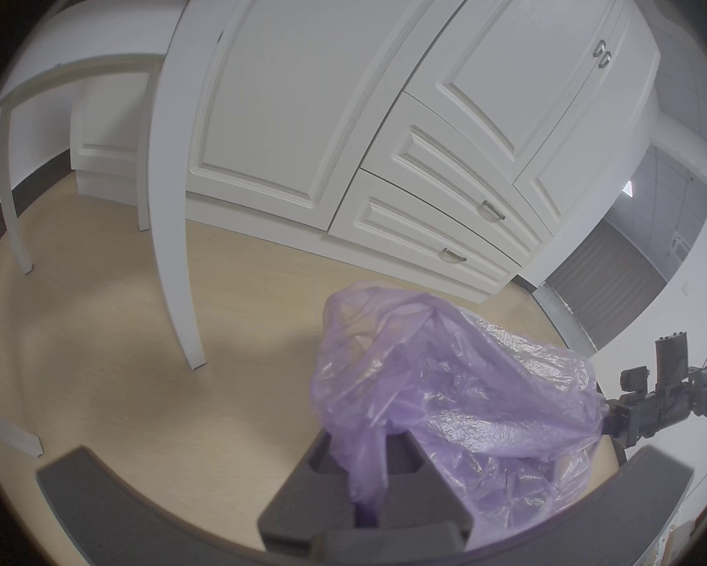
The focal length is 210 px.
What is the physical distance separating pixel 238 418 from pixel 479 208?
707 mm

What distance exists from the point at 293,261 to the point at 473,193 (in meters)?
0.506

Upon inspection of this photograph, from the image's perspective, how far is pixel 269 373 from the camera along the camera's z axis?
12.10 inches

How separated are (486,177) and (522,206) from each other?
7.70 inches

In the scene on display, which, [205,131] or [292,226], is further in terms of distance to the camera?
[292,226]

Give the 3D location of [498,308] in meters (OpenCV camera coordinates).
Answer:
(0.795, 0.139, 0.975)

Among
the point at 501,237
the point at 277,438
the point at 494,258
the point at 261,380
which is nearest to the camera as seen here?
the point at 277,438

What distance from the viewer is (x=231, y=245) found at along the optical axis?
45.9 cm

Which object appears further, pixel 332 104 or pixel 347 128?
pixel 347 128

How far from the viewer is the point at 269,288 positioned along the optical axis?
429mm

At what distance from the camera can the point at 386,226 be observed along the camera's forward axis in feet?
1.729

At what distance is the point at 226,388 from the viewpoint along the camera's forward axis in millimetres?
258

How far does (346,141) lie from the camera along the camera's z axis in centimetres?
37.2

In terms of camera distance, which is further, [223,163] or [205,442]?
[223,163]

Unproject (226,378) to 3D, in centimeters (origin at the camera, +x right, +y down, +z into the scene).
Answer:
(-19.5, 14.3, 26.9)

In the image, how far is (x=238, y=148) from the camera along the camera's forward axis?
350 mm

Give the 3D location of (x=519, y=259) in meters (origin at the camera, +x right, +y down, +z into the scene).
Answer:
(0.657, -0.096, 0.672)

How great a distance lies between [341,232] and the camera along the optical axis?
527 millimetres

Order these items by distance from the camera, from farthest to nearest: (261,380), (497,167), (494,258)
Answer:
1. (494,258)
2. (497,167)
3. (261,380)

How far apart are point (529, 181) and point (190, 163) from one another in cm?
87.7

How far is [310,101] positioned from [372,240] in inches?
14.10

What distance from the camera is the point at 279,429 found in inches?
9.93

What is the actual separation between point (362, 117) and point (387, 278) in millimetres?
463
